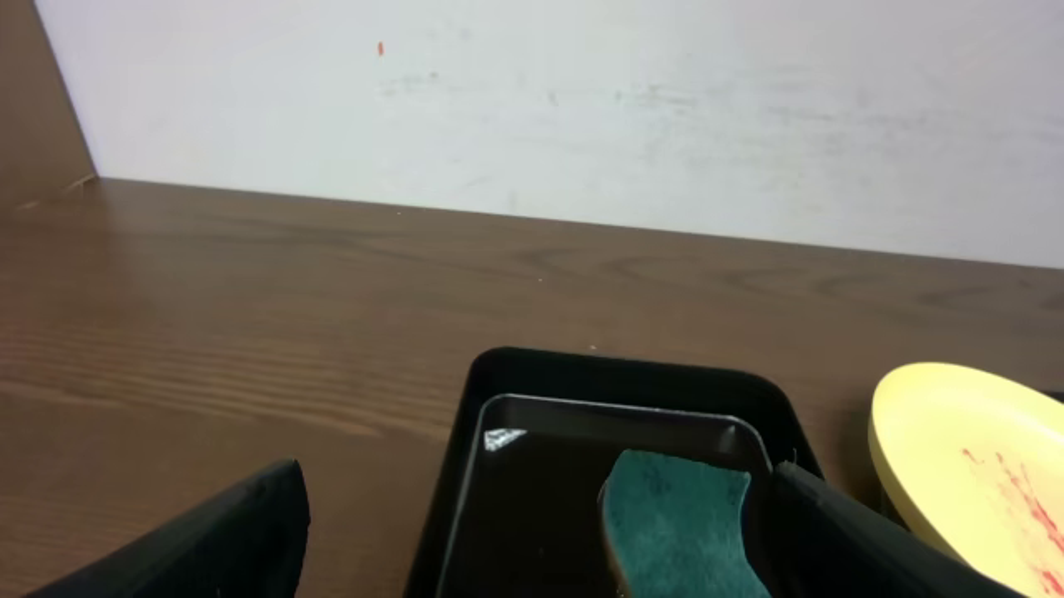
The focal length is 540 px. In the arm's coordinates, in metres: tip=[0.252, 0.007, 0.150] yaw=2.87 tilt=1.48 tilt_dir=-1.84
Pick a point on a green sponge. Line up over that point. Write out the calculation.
Green sponge: pixel (670, 497)
Spot straight below the gripper: below the picture
Gap right in the picture ~ 0.077 m
Gap up in the picture ~ 0.112 m
Picture right, in the arm's axes = (cos(yaw), sin(yaw)) = (cos(2.87), sin(2.87)) = (-0.963, 0.268)
Picture up, in the arm's axes = (-sin(yaw), cos(yaw)) = (-0.268, -0.963)
Move = gap right * picture right + gap up * picture up = 0.077 * (-0.963, 0.268) + 0.112 * (-0.268, -0.963) = (-0.104, -0.087) m
Goal = tip + move = (0.252, 0.007) + (-0.104, -0.087) = (0.148, -0.080) m
Length of the move = sqrt((-0.104)**2 + (-0.087)**2) = 0.136 m
Lined up before the move (within 0.02 m)? 0.136 >= 0.02, so no
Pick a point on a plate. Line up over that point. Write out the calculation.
Plate: pixel (966, 431)
Spot straight below the gripper: below the picture
Gap right in the picture ~ 0.275 m
Gap up in the picture ~ 0.176 m
Picture right, in the arm's axes = (cos(yaw), sin(yaw)) = (cos(2.87), sin(2.87)) = (-0.963, 0.268)
Picture up, in the arm's axes = (-sin(yaw), cos(yaw)) = (-0.268, -0.963)
Move = gap right * picture right + gap up * picture up = 0.275 * (-0.963, 0.268) + 0.176 * (-0.268, -0.963) = (-0.312, -0.096) m
Goal = tip + move = (0.252, 0.007) + (-0.312, -0.096) = (-0.060, -0.089) m
Length of the move = sqrt((-0.312)**2 + (-0.096)**2) = 0.326 m
Lined up before the move (within 0.02 m)? 0.326 >= 0.02, so no
